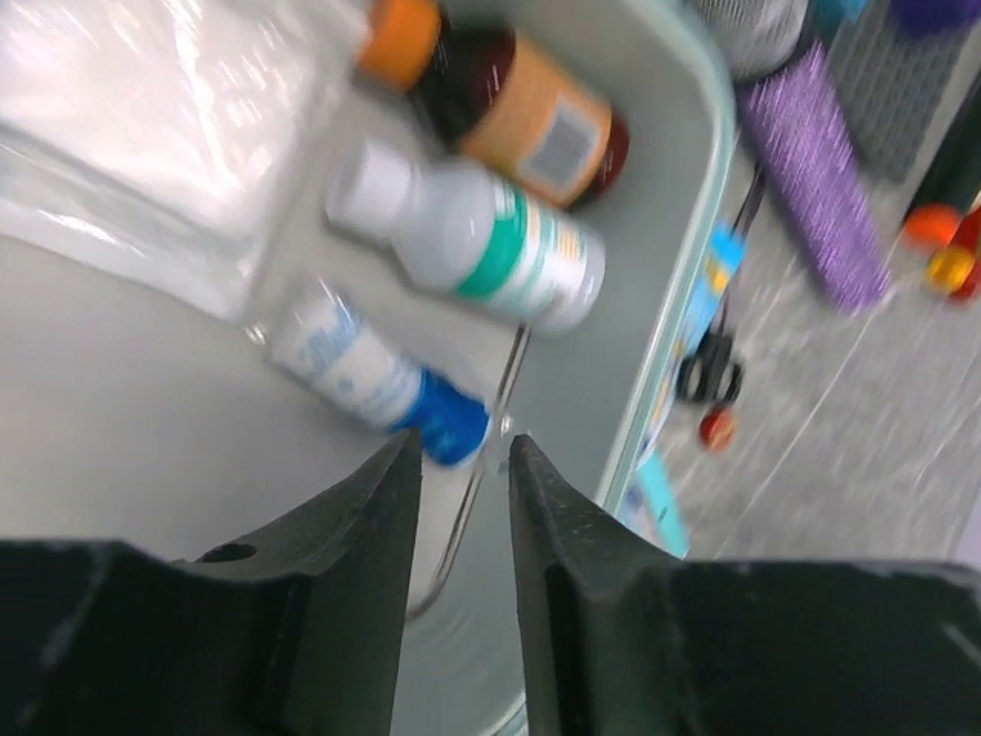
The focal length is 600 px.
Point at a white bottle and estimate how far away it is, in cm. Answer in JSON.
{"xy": [483, 244], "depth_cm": 20.0}
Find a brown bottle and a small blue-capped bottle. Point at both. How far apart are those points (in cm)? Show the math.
Brown bottle: pixel (512, 120), depth ≈ 19.8 cm
Small blue-capped bottle: pixel (368, 373), depth ≈ 20.3 cm
Difference across the image ≈ 9.7 cm
Depth difference = 20.3 - 19.8 = 0.5 cm
Distance = √(difference across the image² + depth difference²) = √(9.7² + 0.5²) = 9.7 cm
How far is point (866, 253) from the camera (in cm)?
37.1
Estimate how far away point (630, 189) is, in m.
0.230
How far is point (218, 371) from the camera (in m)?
0.202
